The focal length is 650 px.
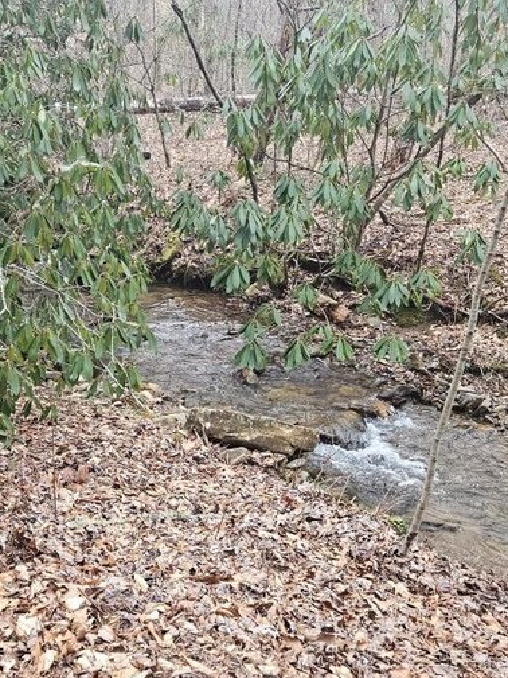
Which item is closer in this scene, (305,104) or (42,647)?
(42,647)

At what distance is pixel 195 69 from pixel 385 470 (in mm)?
13793

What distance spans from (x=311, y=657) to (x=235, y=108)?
4728 millimetres

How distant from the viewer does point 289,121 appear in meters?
6.37

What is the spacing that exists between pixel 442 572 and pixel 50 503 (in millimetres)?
2433

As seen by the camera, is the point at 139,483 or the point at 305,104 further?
the point at 305,104

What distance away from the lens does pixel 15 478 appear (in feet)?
13.1

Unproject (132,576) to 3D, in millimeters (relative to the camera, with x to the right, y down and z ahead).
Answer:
(-607, 1185, 3119)

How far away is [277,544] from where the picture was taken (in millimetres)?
3789

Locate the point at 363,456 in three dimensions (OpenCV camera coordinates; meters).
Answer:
(1.04, 1.14, 6.21)

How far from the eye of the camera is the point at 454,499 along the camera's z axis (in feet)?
18.1

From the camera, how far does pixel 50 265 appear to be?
345 cm

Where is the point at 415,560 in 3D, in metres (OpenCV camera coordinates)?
(1.01, 1.39, 4.02)

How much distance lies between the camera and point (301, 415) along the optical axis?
691 centimetres

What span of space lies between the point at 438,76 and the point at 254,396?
3590mm

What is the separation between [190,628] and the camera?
2.78m

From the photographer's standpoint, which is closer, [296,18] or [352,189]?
[352,189]

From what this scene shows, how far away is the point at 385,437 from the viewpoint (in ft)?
21.7

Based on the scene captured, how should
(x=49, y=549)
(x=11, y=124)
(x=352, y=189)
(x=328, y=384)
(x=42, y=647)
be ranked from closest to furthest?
(x=42, y=647) → (x=49, y=549) → (x=11, y=124) → (x=352, y=189) → (x=328, y=384)

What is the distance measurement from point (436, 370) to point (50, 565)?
5619 millimetres

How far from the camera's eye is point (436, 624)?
327 centimetres

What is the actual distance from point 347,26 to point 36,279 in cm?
359

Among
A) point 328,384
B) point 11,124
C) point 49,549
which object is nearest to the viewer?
point 49,549
